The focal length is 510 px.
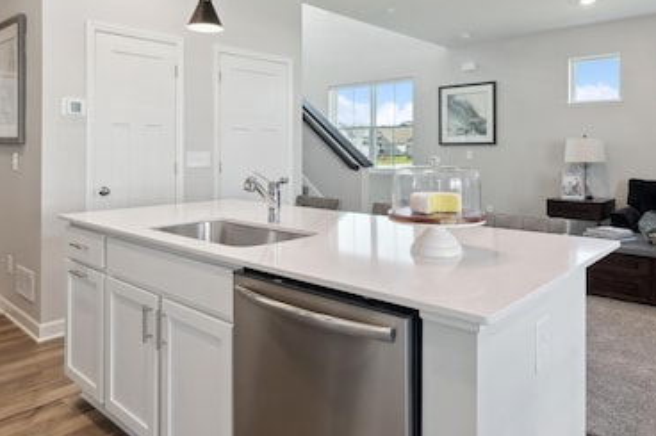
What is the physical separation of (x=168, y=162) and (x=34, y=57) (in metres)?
1.15

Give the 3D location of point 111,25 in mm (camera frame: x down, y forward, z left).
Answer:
(-1373, 3547, 1535)

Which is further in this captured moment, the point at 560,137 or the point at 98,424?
the point at 560,137

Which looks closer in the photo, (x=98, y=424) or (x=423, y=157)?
(x=98, y=424)

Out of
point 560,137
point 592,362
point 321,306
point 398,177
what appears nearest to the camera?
point 321,306

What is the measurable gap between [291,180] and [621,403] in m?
3.25

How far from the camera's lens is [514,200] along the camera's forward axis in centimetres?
690

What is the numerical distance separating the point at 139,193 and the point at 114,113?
615mm

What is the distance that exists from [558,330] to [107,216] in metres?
2.09

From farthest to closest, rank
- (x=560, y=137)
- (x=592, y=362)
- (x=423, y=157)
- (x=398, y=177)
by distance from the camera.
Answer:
(x=423, y=157) → (x=560, y=137) → (x=592, y=362) → (x=398, y=177)

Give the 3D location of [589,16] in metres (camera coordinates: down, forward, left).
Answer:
(-2.33, 5.64, -3.01)

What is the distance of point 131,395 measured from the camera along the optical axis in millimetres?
2143

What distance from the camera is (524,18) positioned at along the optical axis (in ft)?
18.8

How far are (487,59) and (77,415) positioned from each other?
6374mm

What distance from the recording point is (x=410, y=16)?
5645 millimetres

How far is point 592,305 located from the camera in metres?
4.11

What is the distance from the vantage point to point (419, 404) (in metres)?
1.22

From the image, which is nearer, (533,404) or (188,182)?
(533,404)

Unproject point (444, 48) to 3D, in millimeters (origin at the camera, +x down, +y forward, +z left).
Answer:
(-2517, 7332, -1729)

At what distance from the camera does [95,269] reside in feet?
7.61

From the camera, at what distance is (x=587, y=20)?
19.0 ft

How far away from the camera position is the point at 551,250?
171cm

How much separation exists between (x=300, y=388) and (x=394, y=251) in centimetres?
52
